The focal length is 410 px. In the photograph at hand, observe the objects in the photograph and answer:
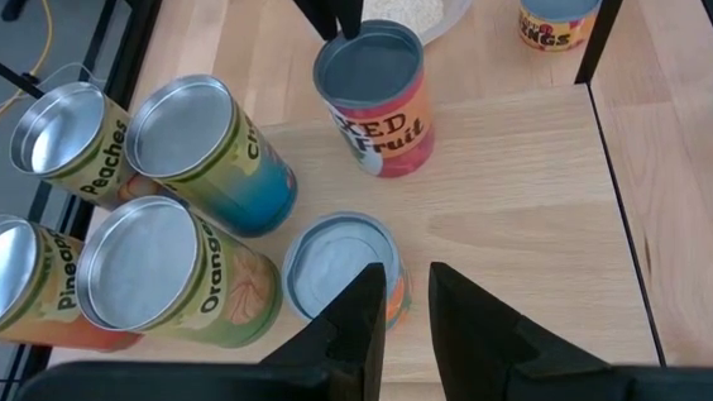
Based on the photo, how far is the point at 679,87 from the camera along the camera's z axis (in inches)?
12.35

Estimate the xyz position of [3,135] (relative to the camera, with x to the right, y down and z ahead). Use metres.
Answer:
(-1.760, -0.321, 2.066)

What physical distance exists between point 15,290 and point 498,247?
0.273m

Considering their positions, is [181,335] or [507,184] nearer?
[181,335]

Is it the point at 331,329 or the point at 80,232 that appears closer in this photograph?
the point at 331,329

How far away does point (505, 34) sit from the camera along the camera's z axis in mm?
378

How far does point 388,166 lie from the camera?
0.920ft

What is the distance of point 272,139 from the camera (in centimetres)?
33.8

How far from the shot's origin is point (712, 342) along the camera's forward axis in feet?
0.798

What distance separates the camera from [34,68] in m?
2.227

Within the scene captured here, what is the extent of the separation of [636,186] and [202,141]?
0.297 m

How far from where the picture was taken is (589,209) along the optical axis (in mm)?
251

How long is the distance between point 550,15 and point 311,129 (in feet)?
0.729

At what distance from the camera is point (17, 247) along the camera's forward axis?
23.0 centimetres

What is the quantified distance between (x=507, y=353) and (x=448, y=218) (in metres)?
0.216

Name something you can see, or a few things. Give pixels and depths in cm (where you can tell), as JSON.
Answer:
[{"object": "red-labelled can", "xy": [376, 95], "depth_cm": 23.2}, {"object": "low blue-topped can", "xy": [341, 272]}, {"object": "shelf", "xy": [513, 215], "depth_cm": 26.2}]

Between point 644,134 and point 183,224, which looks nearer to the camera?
point 183,224

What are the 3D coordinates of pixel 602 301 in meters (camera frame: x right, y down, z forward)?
(0.141, 0.058, 0.229)
